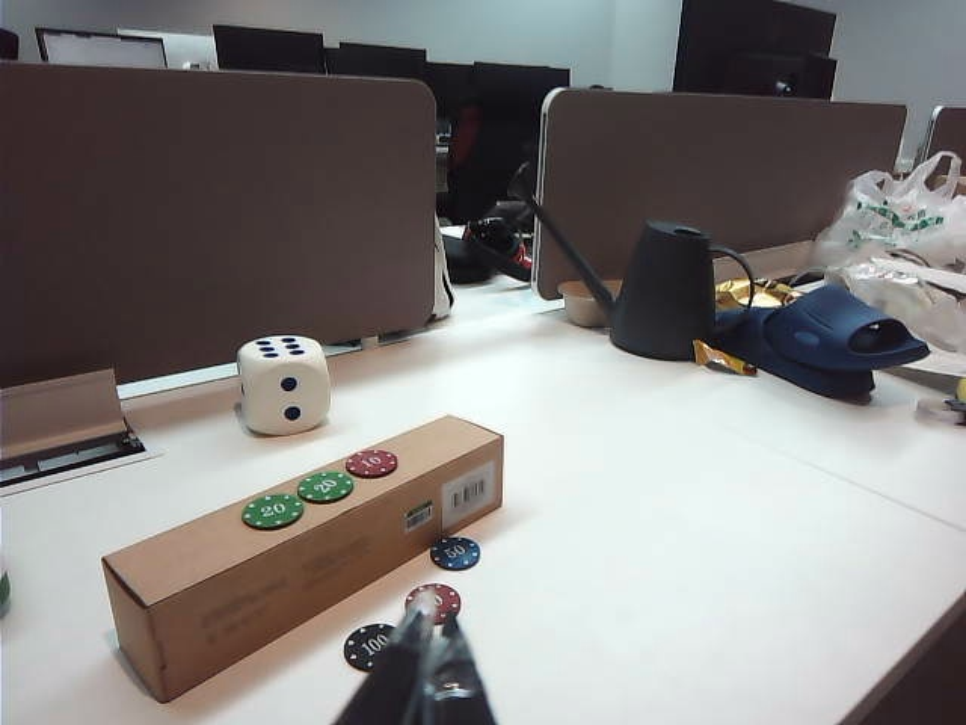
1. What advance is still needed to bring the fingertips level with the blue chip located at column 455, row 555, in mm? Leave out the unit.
322
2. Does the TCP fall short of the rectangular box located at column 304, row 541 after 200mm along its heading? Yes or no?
yes
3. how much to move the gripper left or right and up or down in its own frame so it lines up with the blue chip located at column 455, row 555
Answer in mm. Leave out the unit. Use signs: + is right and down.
[-25, 302]
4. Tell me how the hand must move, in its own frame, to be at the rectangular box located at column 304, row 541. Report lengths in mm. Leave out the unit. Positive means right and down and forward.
[-116, 233, 264]
